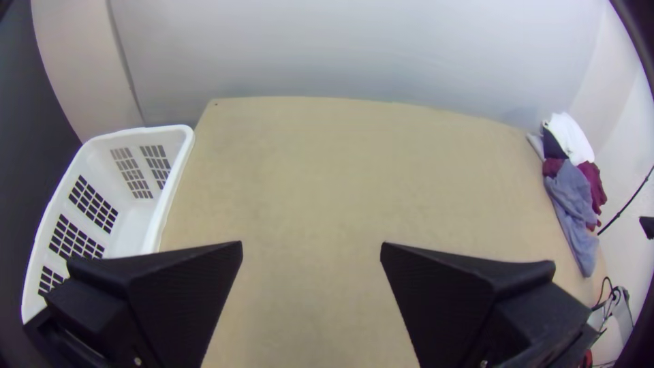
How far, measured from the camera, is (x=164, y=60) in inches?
21.38

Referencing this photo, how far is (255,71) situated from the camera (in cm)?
60.3

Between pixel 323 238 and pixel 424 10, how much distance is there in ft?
2.025

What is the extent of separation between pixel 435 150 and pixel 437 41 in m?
0.352

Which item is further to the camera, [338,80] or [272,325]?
[338,80]

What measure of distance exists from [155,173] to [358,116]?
0.533 metres

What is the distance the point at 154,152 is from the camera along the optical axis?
477 millimetres

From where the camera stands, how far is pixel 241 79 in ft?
2.033

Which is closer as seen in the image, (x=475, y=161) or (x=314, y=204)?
(x=314, y=204)

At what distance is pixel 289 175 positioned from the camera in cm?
38.6

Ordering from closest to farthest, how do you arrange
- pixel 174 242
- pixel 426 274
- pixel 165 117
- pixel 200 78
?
pixel 426 274 < pixel 174 242 < pixel 200 78 < pixel 165 117

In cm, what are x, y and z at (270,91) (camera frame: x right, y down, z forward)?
(-12.1, -29.1, 65.7)

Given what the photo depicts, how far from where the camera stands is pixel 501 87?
1.849ft

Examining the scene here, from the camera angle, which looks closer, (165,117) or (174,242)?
(174,242)

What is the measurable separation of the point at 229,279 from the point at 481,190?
18.94 inches

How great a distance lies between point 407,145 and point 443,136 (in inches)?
4.72

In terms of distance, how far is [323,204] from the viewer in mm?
354

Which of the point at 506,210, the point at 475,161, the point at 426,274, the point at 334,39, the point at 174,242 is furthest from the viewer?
the point at 334,39

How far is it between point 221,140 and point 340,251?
1.017 feet

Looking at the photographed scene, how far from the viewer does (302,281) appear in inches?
11.06

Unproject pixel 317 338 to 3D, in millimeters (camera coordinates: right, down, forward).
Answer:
(9, 177, 237)

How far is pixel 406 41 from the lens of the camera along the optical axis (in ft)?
1.683

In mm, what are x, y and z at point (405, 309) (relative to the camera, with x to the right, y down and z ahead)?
(38, 48, 79)
